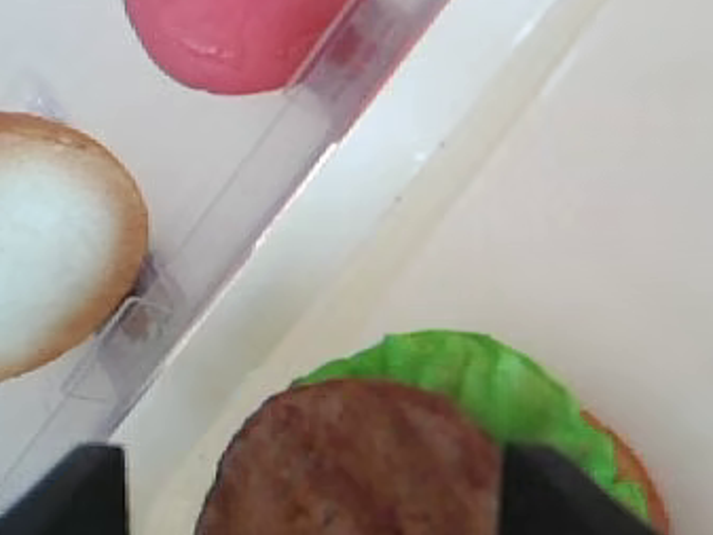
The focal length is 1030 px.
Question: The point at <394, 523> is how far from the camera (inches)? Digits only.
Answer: 8.5

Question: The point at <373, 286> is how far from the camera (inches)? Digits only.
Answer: 11.7

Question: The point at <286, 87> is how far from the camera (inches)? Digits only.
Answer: 12.7

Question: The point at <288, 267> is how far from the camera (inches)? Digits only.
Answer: 12.0

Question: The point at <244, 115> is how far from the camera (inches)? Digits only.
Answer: 13.8

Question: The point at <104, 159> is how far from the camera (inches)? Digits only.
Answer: 12.7

